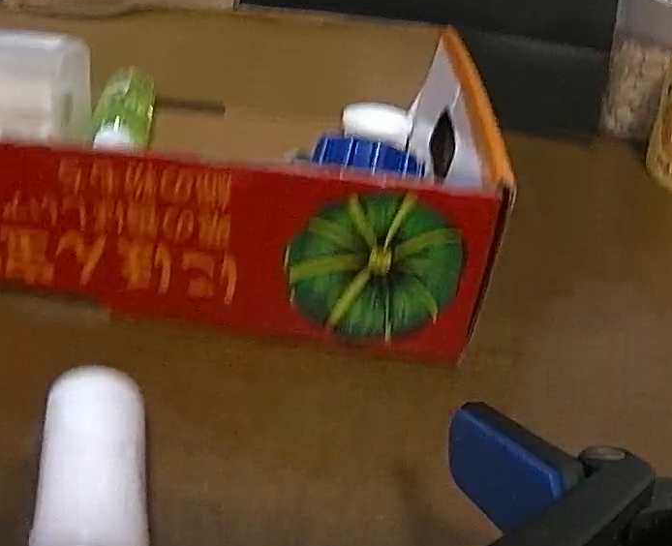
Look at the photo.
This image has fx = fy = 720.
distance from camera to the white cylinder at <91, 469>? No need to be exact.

Roughly 7 in.

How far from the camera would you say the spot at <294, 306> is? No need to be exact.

It's about 10 in away.

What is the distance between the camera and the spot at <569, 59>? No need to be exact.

It's about 18 in away.

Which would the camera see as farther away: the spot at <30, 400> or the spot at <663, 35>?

Farther: the spot at <663, 35>

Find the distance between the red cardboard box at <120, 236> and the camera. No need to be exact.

About 9 in from the camera.

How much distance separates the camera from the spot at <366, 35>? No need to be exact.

About 16 in from the camera.

